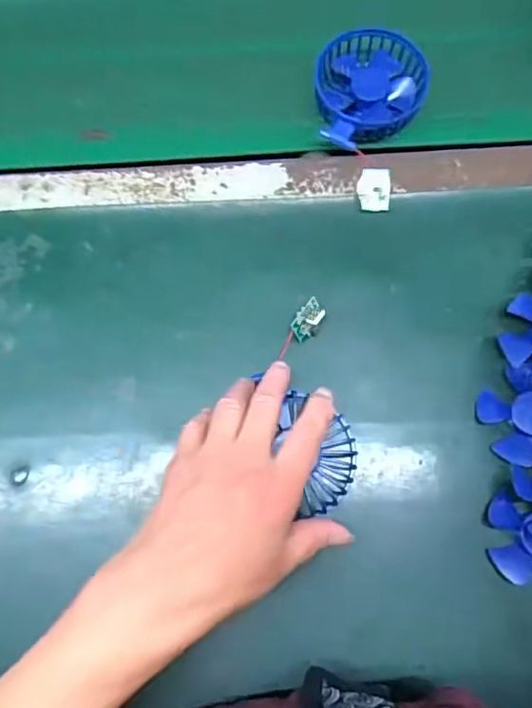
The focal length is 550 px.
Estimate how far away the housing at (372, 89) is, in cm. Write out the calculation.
Opposite edges: (353, 29), (353, 151)
Real size ~ 9.9 cm
Apparent size = 151 - 29 = 122 px
Depth = focal length * real size / apparent size = 550 * 9.9 / 122 = 44.6 cm
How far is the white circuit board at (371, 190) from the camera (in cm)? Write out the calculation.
Opposite edges: (373, 168), (373, 212)
Real size ~ 3.4 cm
Apparent size = 212 - 168 = 44 px
Depth = focal length * real size / apparent size = 550 * 3.4 / 44 = 42.5 cm
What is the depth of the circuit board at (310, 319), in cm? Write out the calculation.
Opposite edges: (318, 302), (295, 339)
Real size ~ 3.2 cm
Apparent size = sqrt((318 - 295)**2 + (339 - 302)**2) = 44 px
Depth = focal length * real size / apparent size = 550 * 3.2 / 44 = 40.0 cm
